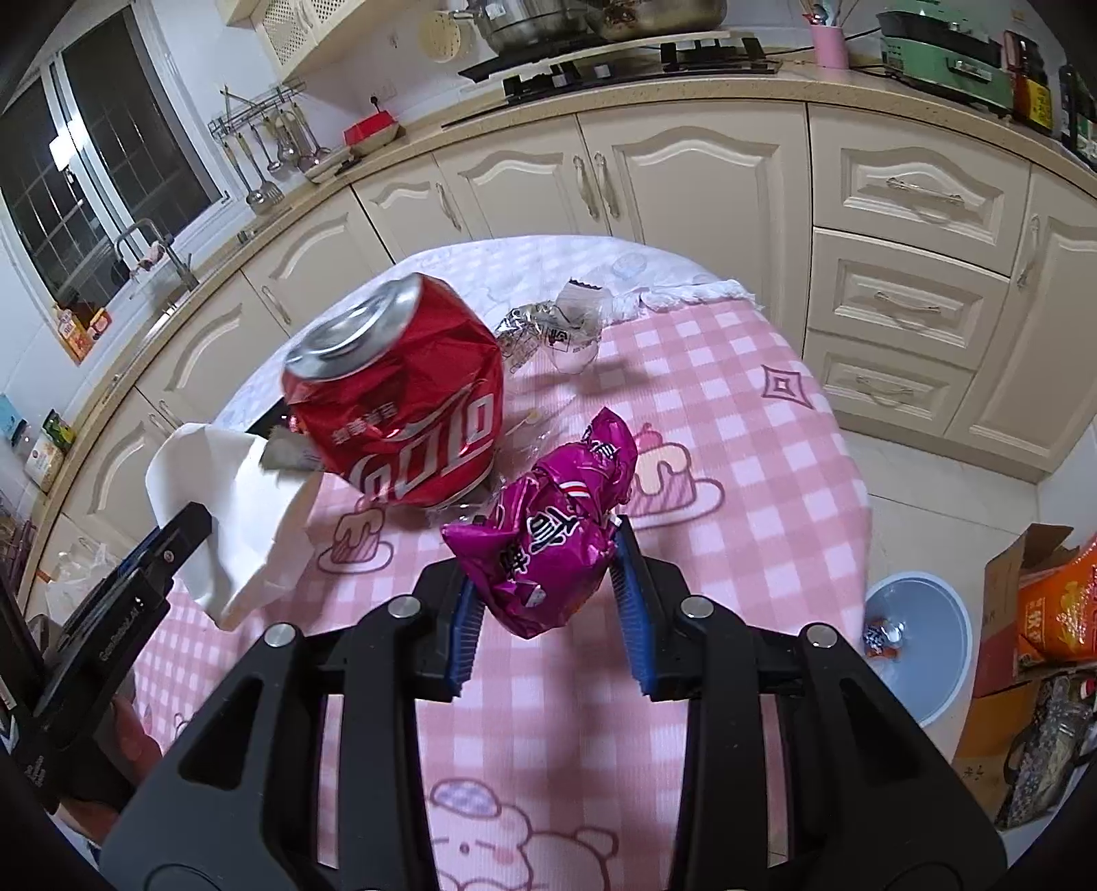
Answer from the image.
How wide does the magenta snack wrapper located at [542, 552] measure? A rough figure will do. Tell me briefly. I'd put it at 3cm.
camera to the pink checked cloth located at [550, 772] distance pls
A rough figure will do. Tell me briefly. It's roughly 11cm from the lens.
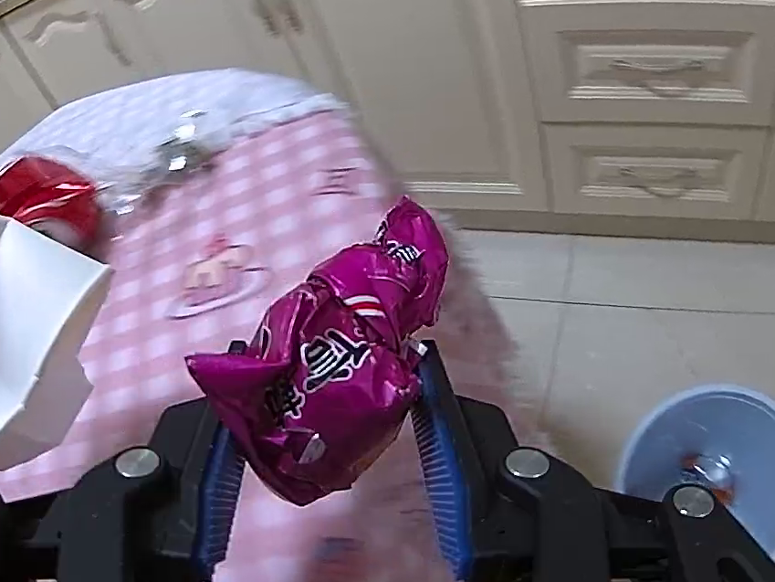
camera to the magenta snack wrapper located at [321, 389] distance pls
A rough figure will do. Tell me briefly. It's roughly 10cm from the lens.
